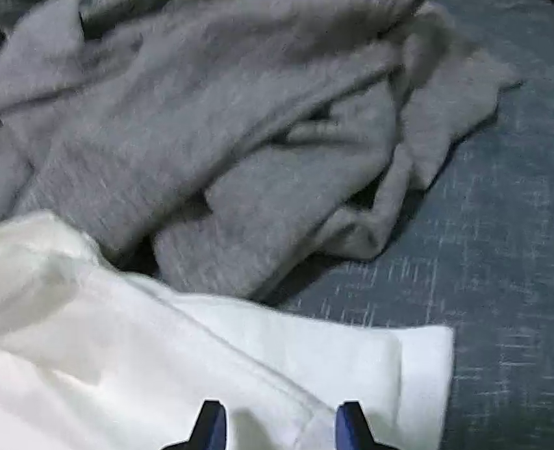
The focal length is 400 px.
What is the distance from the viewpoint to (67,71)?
24.3 cm

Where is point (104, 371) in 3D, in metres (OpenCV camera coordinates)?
(-0.070, 0.056, 0.142)

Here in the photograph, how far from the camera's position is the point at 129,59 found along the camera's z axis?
24.5 centimetres

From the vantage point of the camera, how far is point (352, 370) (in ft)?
0.435

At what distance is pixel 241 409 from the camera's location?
0.126 m

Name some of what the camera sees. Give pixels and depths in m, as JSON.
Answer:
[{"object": "crumpled grey knit garment", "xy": [230, 81], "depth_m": 0.209}]

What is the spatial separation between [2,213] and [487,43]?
1.347ft

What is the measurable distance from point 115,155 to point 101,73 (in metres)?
0.106

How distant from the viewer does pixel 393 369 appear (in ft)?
0.435

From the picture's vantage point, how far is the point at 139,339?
14.0 centimetres

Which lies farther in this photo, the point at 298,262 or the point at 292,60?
the point at 292,60

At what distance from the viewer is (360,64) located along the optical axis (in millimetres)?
221

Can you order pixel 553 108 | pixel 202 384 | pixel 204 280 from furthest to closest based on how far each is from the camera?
pixel 553 108 > pixel 204 280 > pixel 202 384

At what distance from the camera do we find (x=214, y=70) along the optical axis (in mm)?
212

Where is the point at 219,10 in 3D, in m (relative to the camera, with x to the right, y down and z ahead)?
(-0.035, -0.134, 0.218)

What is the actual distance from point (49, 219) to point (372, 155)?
152 mm

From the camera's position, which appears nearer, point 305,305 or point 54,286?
point 54,286

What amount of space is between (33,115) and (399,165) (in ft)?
0.843
